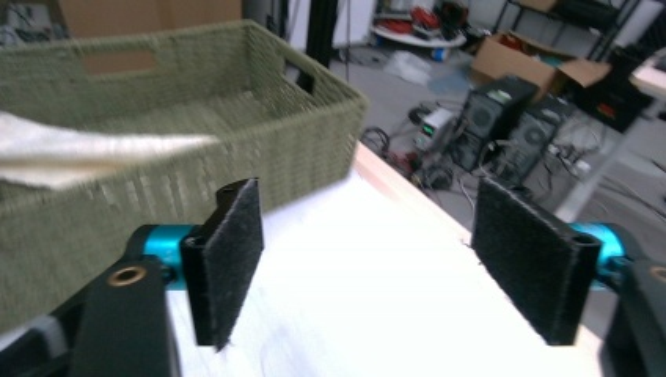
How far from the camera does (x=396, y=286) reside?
0.346m

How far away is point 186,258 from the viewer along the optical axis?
71 mm

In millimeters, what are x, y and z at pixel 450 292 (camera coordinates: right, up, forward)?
(120, -108, 349)

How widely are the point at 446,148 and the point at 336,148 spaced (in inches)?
54.82

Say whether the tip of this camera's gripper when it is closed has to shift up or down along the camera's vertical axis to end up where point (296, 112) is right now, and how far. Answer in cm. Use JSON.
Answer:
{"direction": "up", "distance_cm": 11.6}

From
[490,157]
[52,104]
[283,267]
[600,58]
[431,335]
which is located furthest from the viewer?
[600,58]

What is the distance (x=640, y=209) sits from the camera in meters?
1.605

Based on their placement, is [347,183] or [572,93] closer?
[347,183]

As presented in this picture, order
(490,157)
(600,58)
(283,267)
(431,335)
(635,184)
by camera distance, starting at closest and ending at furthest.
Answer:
(431,335), (283,267), (490,157), (635,184), (600,58)

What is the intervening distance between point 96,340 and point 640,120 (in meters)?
1.810

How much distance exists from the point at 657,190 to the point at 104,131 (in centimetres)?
235.6

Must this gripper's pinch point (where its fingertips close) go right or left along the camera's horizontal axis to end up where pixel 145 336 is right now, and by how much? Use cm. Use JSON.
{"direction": "left", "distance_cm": 3.6}

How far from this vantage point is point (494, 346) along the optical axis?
0.313 metres

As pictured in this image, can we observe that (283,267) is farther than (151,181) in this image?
Yes

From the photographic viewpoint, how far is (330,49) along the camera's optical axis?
4.536 ft

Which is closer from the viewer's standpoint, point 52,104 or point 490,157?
point 52,104

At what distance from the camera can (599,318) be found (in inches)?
45.70

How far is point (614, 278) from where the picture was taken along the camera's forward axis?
69 millimetres

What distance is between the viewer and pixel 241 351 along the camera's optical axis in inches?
10.99

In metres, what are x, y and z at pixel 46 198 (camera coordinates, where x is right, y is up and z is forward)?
(-0.188, -0.007, 0.223)

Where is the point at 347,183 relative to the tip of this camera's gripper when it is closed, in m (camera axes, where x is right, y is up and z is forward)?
(0.011, 0.013, 0.341)

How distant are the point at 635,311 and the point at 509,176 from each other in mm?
1709

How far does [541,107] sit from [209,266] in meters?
1.728

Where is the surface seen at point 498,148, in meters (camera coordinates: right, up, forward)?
(0.757, 0.180, 1.552)

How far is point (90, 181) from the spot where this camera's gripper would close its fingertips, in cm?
21.5

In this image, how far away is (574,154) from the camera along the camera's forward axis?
1815 mm

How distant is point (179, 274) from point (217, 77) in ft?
1.684
